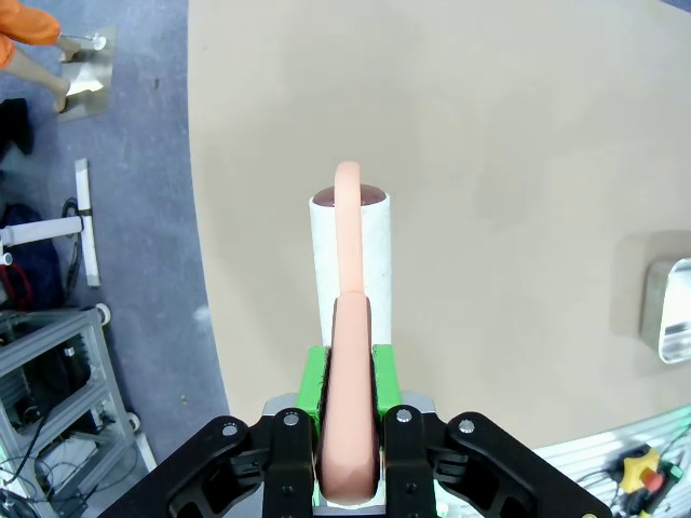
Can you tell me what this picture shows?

A black gripper with green fingertips holds a pink-handled tool with a white cylinder over a beige tabletop, with a grey floor and equipment to the left.

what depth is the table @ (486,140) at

14.7 in.

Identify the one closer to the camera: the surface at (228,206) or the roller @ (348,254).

The roller @ (348,254).

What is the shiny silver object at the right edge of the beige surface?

It is a metal container, only partly in view.

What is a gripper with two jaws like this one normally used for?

Grasping and holding objects

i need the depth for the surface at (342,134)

14.9 in.

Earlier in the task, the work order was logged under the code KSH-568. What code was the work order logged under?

KSH-568

